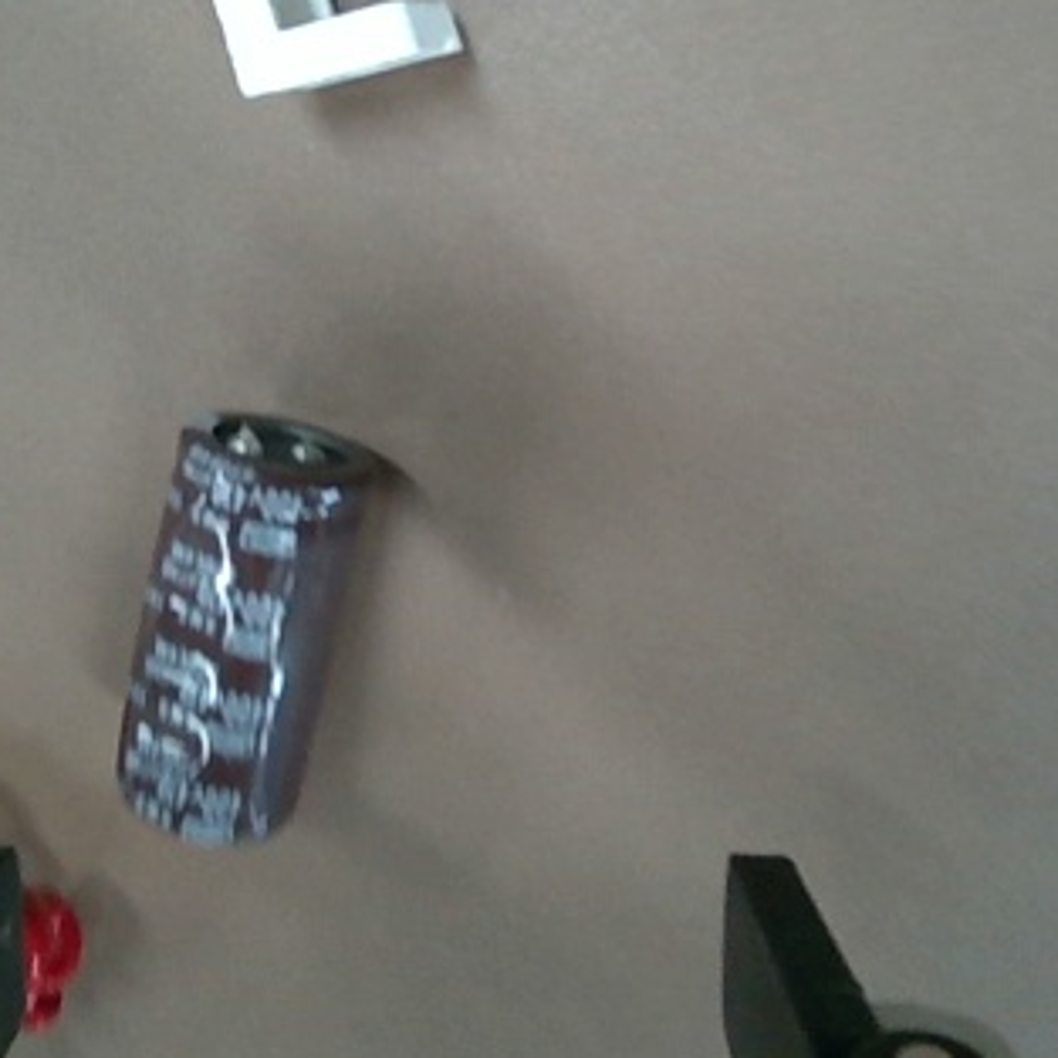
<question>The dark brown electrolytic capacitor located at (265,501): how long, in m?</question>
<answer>I make the dark brown electrolytic capacitor located at (265,501) about 0.065 m.</answer>
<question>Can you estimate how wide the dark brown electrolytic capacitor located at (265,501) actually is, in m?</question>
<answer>Maybe 0.028 m.</answer>
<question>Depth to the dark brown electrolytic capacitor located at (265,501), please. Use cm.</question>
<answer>About 18.6 cm from the camera.</answer>
